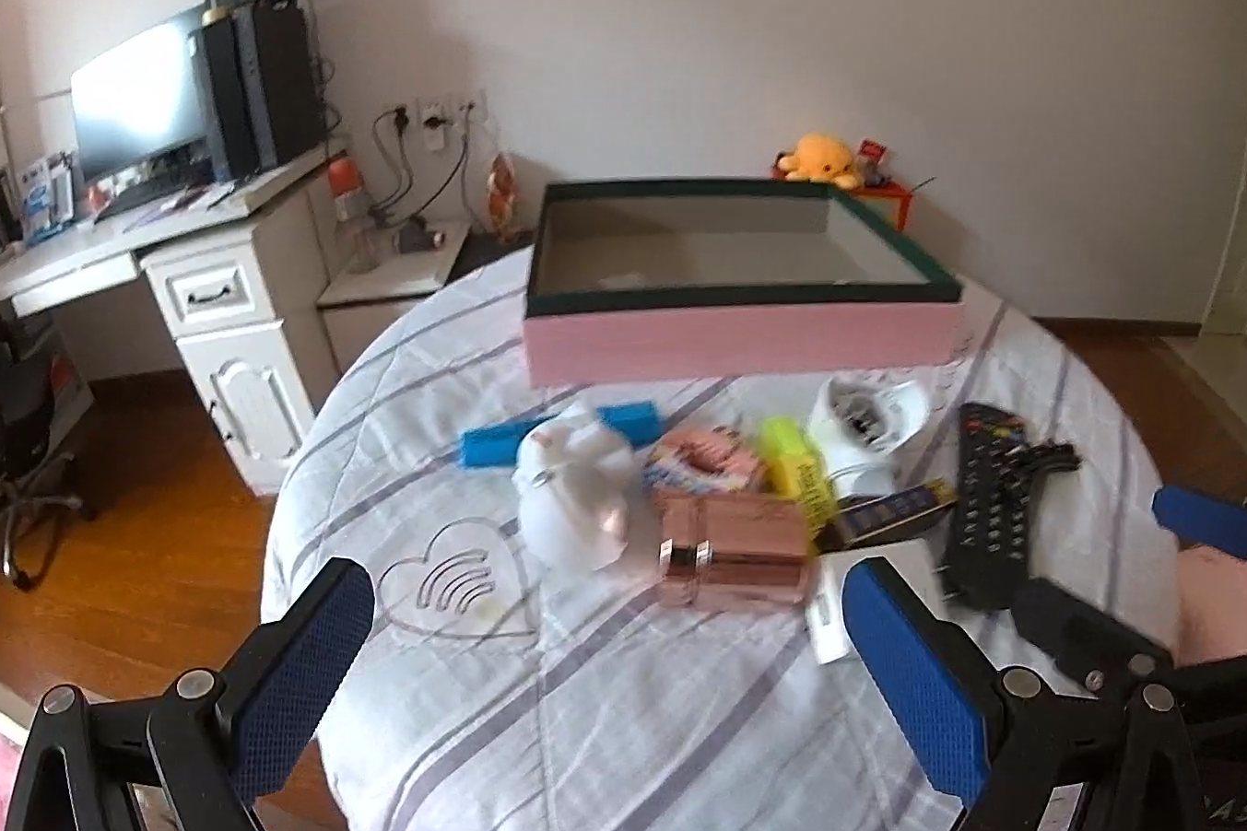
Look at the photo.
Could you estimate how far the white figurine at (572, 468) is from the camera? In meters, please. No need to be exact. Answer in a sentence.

The white figurine at (572, 468) has a depth from the camera of 0.22 meters.

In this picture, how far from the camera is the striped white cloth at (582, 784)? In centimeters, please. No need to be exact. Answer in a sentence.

In camera coordinates, the striped white cloth at (582, 784) has a depth of 15 centimeters.

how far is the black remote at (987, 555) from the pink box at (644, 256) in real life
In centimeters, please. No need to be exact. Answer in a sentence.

The real-world distance between the pink box at (644, 256) and the black remote at (987, 555) is approximately 36 centimeters.

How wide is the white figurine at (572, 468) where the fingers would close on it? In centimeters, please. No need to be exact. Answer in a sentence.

The real width of the white figurine at (572, 468) is roughly 4 centimeters.

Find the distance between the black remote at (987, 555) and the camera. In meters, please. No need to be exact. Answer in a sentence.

From the viewpoint of this photo, the black remote at (987, 555) is 0.20 meters away.

